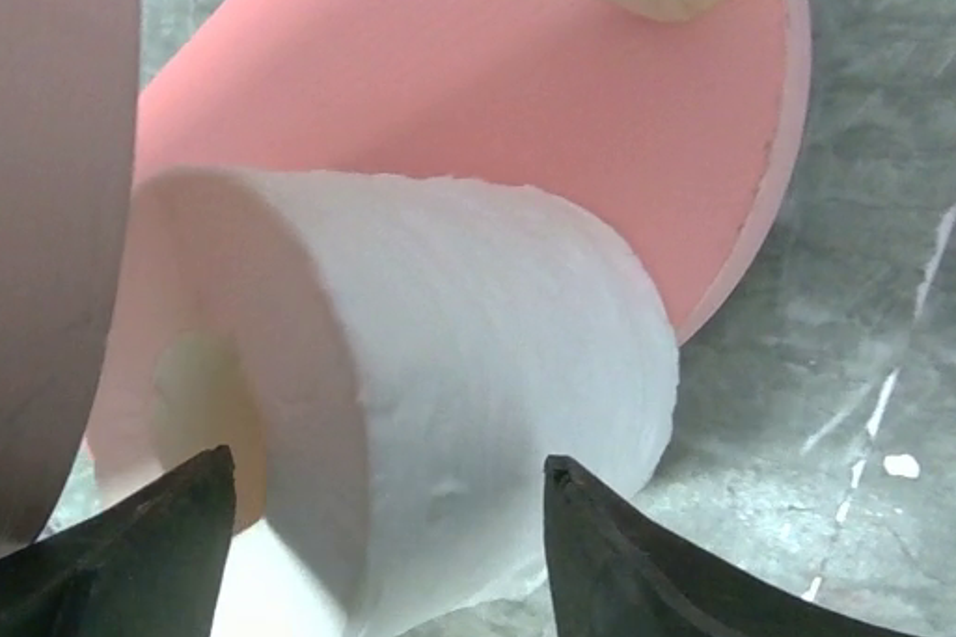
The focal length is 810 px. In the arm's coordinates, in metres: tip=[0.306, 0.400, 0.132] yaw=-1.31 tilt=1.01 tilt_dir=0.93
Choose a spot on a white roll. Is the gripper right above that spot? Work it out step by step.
White roll: at (409, 334)
Spot straight below the gripper: (384, 468)
Error right in the picture ≈ 0.015 m
Error up in the picture ≈ 0.026 m
Picture right, in the arm's axes = (cos(yaw), sin(yaw)) = (cos(-1.31), sin(-1.31)) = (0.258, -0.966)
Picture up, in the arm's axes = (-sin(yaw), cos(yaw)) = (0.966, 0.258)
Move = error right * picture right + error up * picture up = 0.015 * (0.258, -0.966) + 0.026 * (0.966, 0.258) = (0.029, -0.008) m
Goal = tip + move = (0.306, 0.400) + (0.029, -0.008) = (0.335, 0.392) m
Length of the move = sqrt(0.029^2 + (-0.008)^2) = 0.030 m
Lined up (within 0.02 m)? 0.030 >= 0.02, so no
